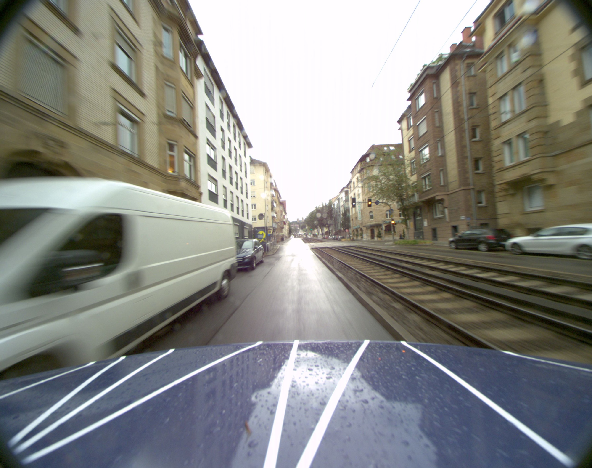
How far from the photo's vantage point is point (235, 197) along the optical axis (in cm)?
2336

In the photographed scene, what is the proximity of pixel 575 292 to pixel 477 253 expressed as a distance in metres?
9.17

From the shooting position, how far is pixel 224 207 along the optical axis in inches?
775

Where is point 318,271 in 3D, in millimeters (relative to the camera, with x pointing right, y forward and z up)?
(1213, 11807, -1995)

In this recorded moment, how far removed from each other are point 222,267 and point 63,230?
11.3 ft

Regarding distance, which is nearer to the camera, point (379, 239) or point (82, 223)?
point (82, 223)

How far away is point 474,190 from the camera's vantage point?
19.7 m

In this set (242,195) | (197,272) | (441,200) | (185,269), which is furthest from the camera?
(242,195)

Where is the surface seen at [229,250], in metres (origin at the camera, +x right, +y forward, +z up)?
(-1.92, 5.93, -0.40)

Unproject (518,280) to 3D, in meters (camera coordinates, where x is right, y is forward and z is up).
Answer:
(7.46, 7.00, -1.48)

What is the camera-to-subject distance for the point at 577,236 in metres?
8.57

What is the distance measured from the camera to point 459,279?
325 inches

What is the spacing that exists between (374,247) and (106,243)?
3096cm

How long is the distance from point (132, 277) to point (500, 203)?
2291 centimetres

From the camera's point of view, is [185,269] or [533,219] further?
[533,219]

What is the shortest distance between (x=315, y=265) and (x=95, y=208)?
504 inches

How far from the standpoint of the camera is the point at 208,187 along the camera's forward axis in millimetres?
16592

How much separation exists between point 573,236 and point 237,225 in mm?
23702

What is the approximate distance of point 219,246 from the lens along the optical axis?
17.3 feet

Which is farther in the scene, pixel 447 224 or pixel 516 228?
pixel 447 224

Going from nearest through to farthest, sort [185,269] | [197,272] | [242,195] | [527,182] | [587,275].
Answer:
1. [185,269]
2. [197,272]
3. [587,275]
4. [527,182]
5. [242,195]

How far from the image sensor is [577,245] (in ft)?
27.9

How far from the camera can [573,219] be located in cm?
1214
